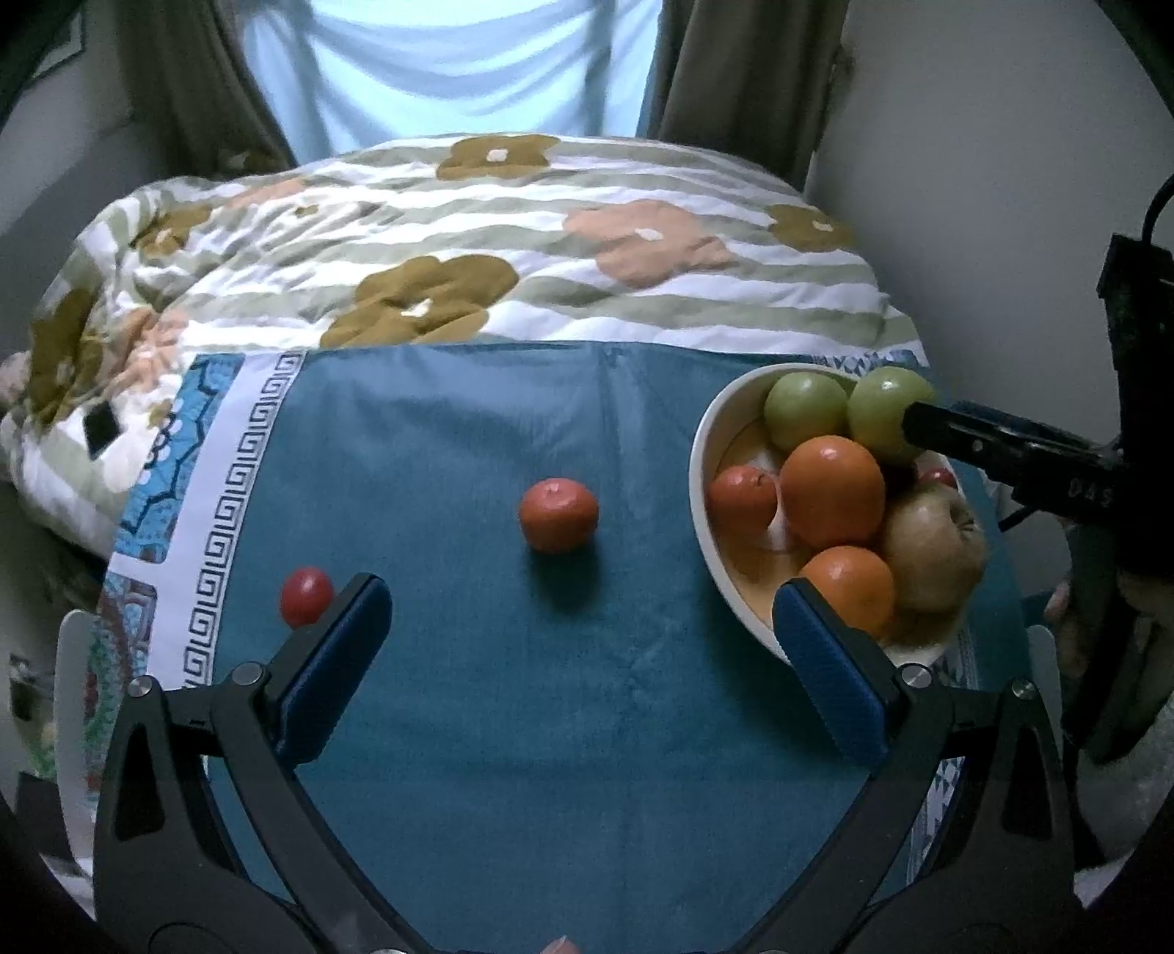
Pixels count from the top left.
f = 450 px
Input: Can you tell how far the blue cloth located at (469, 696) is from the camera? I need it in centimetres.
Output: ~18.2 cm.
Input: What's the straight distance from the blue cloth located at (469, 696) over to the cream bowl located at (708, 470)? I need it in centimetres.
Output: ~16.4 cm.
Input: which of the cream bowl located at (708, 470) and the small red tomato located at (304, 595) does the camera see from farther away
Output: The cream bowl.
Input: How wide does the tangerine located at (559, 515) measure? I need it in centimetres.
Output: ~3.8 cm.
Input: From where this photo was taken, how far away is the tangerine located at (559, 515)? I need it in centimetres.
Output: ~20.6 cm.
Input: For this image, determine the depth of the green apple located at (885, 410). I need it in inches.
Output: ~7.6 in.
